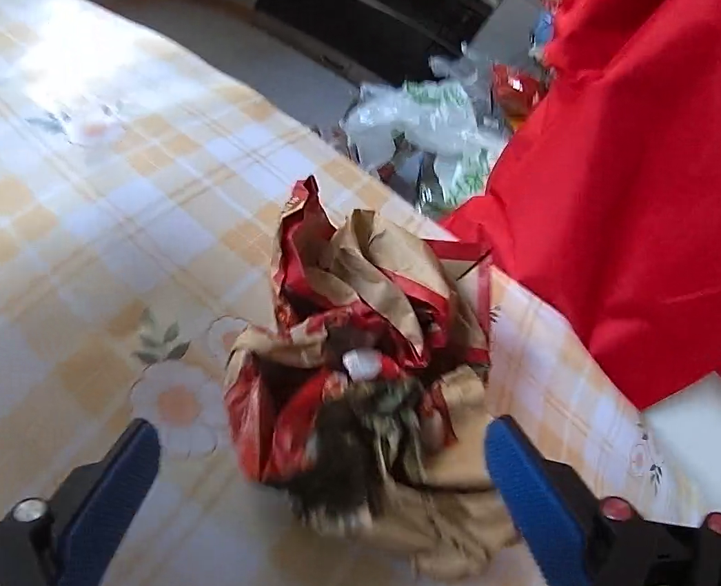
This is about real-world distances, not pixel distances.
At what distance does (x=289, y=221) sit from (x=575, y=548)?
0.13 metres

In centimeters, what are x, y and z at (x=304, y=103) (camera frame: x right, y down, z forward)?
(-18.1, -64.5, 133.7)

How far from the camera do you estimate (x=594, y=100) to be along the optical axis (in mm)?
201

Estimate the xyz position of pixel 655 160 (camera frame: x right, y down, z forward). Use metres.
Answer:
(0.180, -0.080, 0.202)

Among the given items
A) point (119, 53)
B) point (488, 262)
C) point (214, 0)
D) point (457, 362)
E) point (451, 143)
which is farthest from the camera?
point (214, 0)

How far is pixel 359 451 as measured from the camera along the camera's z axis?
126mm

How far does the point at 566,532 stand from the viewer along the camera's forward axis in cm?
6.7

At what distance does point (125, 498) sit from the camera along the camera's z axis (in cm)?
8.0

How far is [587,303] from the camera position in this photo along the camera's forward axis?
28.4 centimetres

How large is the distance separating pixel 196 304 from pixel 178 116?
0.487 feet

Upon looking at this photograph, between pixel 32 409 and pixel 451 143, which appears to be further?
pixel 451 143

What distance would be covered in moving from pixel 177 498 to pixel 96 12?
1.425ft

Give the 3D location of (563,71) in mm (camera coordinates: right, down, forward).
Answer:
(127, -136, 215)

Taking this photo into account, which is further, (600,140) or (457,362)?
(600,140)

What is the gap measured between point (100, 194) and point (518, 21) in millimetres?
1554

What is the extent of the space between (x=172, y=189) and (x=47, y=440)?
143mm

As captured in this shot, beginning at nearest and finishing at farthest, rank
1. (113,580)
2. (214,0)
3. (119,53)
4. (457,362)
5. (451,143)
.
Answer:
(113,580) < (457,362) < (119,53) < (451,143) < (214,0)

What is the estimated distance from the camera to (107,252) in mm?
167

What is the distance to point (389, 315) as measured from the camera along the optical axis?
0.15 meters

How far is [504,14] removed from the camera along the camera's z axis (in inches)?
48.14

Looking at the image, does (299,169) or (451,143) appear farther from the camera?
(451,143)

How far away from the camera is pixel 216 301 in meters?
0.18

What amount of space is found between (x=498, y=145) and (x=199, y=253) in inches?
31.98
